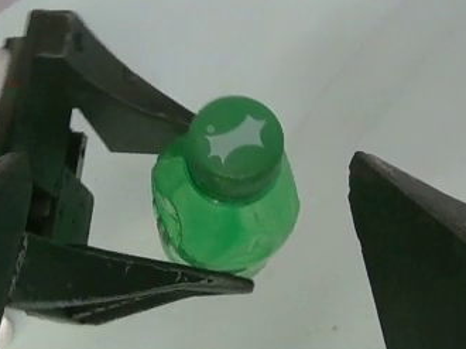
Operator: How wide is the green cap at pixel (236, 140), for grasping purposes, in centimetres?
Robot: 3.0 centimetres.
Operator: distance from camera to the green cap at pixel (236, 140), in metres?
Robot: 0.167 metres.
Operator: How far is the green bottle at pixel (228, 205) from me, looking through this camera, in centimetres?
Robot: 19.0 centimetres.
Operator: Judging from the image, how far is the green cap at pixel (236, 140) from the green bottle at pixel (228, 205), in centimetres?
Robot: 3.3 centimetres.
